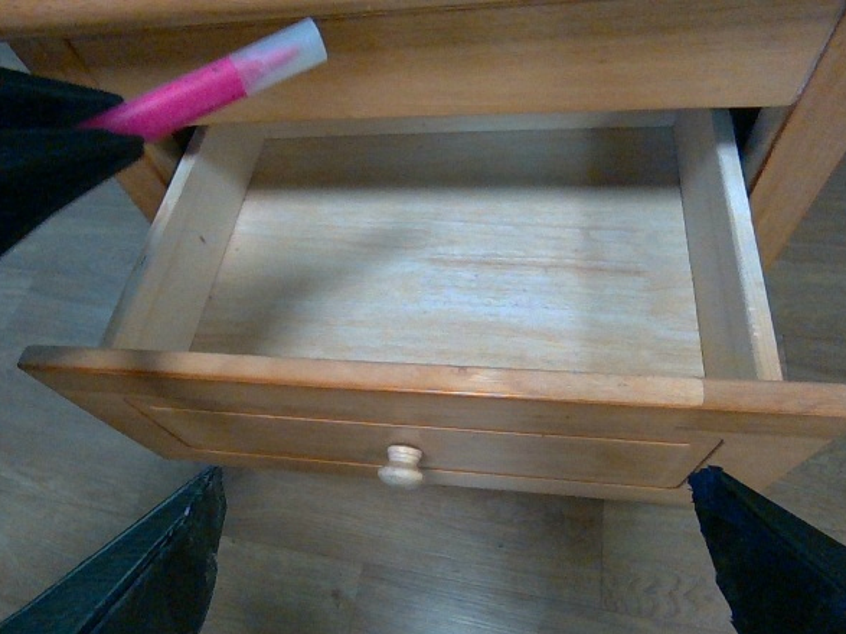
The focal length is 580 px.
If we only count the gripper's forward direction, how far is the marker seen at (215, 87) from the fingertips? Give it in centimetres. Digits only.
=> 14.3
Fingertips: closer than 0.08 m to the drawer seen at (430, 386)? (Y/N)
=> N
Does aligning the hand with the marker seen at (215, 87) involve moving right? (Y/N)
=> N
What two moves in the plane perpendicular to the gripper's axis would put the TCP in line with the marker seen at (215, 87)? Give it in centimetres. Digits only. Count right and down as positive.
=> -7.4, -5.0
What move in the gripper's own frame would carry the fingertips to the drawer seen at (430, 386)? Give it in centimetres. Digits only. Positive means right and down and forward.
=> 0.3, 6.2, 12.3
